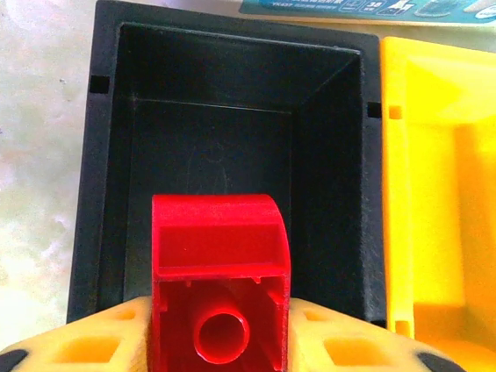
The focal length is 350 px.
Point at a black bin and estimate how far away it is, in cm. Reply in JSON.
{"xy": [206, 103], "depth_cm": 21.1}
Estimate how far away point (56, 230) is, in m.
0.192
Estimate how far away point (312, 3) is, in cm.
19.9
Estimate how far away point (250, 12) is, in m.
0.207
